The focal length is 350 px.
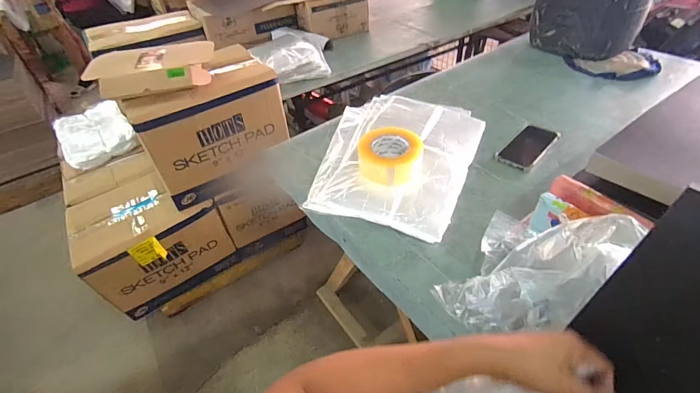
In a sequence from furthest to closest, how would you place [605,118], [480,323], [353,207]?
[605,118] → [353,207] → [480,323]

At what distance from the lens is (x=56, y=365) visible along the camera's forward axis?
1462 mm

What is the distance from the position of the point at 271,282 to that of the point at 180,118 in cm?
84.4

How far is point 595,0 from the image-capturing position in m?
1.013

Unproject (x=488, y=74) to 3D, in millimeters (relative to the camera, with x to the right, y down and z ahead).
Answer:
(433, -381, 1104)

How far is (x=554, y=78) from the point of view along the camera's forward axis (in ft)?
3.440

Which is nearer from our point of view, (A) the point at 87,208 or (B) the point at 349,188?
(B) the point at 349,188

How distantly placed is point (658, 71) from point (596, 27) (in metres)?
0.224

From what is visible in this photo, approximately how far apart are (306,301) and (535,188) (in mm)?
1125

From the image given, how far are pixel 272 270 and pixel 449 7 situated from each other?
6.870 feet

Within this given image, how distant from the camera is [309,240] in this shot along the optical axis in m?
1.645

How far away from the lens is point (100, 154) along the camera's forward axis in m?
1.572

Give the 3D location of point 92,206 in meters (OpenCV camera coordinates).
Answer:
(-1.045, 0.042, 1.429)

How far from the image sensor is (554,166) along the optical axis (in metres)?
0.775

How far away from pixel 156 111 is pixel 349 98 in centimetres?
125.9

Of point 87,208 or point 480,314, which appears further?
point 87,208

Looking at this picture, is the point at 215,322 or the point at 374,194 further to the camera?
the point at 215,322

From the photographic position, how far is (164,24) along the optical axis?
1797 millimetres

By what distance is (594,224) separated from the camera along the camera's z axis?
1.529 ft

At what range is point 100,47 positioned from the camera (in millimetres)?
1733

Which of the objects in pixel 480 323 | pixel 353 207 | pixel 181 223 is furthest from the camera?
pixel 181 223

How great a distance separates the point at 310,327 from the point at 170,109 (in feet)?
3.310

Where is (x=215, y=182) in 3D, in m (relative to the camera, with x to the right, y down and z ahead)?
(-0.502, -0.053, 1.313)
